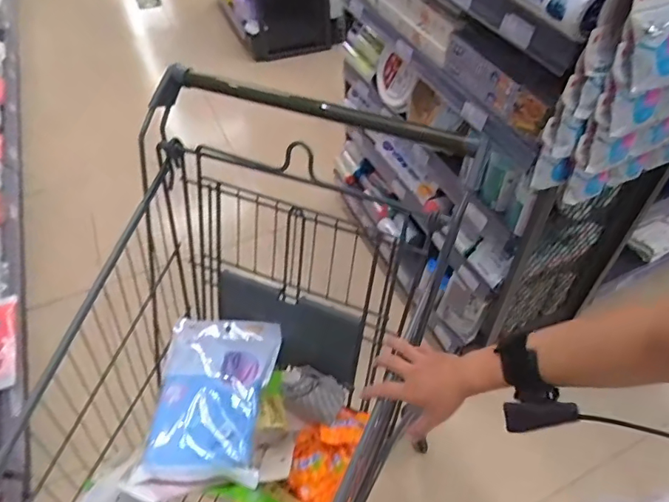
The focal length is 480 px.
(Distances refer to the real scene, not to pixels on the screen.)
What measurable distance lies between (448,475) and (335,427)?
1.695ft

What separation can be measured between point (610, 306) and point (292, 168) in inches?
49.63

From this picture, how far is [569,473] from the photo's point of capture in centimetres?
115.8

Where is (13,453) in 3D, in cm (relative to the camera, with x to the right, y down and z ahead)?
(-74.5, 47.2, 119.8)

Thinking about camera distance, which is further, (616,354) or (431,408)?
(431,408)

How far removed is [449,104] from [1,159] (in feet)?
5.356

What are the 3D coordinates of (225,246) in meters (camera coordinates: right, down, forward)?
(-0.181, -0.007, 0.826)

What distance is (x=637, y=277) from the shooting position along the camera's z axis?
1452 mm

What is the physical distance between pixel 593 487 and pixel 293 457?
817 mm

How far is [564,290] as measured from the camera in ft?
4.296

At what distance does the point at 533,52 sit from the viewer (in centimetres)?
76.4

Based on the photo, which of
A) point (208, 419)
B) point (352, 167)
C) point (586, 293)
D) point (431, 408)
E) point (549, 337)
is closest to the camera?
point (549, 337)

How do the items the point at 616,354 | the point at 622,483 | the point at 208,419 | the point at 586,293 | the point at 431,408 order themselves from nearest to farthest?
the point at 616,354 → the point at 431,408 → the point at 208,419 → the point at 622,483 → the point at 586,293

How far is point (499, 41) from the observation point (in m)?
0.855

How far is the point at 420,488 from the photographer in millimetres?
1164

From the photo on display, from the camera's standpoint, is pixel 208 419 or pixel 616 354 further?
pixel 208 419

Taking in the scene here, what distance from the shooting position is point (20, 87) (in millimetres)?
2285

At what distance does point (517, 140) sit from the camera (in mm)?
880

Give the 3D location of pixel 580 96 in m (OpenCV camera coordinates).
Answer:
(0.344, -0.216, 0.642)

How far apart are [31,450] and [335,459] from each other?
0.832 meters

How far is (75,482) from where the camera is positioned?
1.286 m

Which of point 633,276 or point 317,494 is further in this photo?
point 633,276

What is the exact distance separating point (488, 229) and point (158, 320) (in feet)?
2.334
